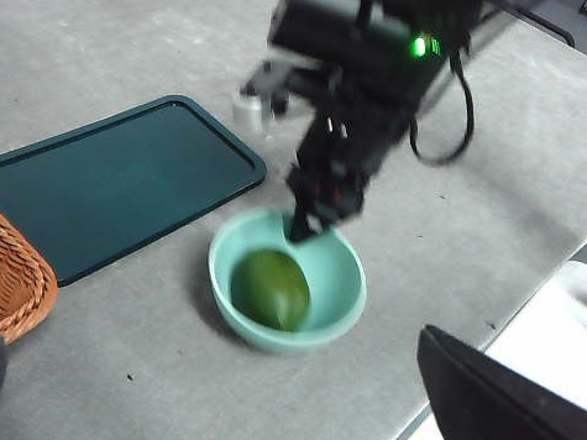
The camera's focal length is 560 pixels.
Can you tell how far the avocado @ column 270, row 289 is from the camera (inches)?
17.1 inches
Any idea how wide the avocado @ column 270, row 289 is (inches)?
2.6 inches
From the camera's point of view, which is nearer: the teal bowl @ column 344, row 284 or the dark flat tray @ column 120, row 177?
the teal bowl
